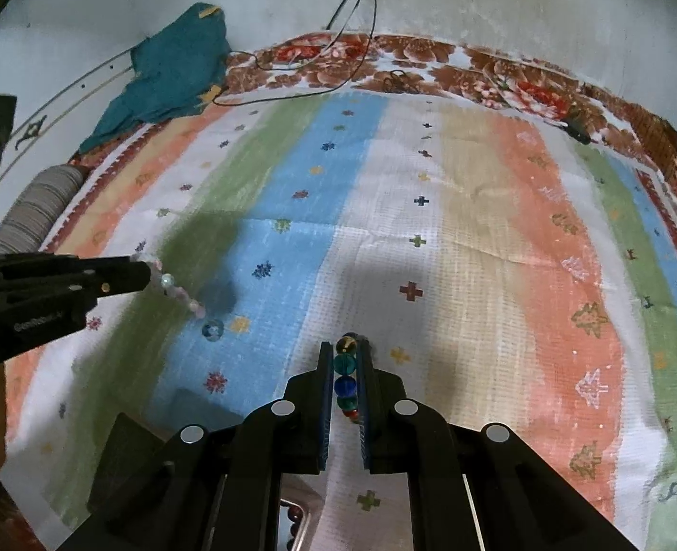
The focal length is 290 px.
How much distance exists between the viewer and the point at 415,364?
21.1 centimetres

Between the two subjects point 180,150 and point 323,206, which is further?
point 180,150

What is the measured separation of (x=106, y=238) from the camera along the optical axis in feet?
1.110

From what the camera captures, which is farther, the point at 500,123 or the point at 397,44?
the point at 397,44

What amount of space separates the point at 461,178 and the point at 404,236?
0.138 metres

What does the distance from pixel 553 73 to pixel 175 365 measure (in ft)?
3.391

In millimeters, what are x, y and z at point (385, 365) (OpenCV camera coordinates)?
(35, 68, 212)

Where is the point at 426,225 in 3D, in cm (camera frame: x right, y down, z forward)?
(8.9, -5.1, 28.8)

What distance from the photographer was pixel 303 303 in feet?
0.830

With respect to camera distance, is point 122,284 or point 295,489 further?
point 295,489

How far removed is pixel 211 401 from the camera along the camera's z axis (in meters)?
0.208

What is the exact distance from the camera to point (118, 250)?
31.7cm

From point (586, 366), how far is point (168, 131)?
2.684 ft

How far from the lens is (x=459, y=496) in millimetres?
41

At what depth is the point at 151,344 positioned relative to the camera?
0.235m

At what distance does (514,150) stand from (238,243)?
429 millimetres

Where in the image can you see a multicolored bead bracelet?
(345, 381)

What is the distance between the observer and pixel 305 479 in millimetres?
169
